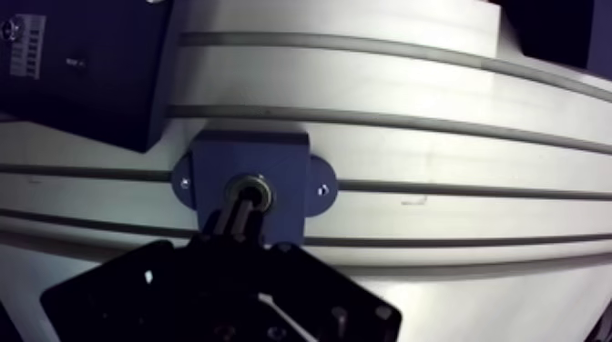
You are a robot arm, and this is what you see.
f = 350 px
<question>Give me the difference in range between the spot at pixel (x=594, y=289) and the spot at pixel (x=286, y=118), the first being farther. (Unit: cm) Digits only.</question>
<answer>6.5</answer>
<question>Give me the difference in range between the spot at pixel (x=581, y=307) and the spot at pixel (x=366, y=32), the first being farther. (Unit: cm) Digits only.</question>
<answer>10.3</answer>
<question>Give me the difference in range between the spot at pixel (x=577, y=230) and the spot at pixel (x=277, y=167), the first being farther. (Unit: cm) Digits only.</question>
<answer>5.7</answer>
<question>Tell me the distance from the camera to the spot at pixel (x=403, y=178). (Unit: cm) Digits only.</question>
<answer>25.0</answer>
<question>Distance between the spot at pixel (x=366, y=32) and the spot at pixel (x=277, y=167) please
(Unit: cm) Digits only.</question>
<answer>10.5</answer>
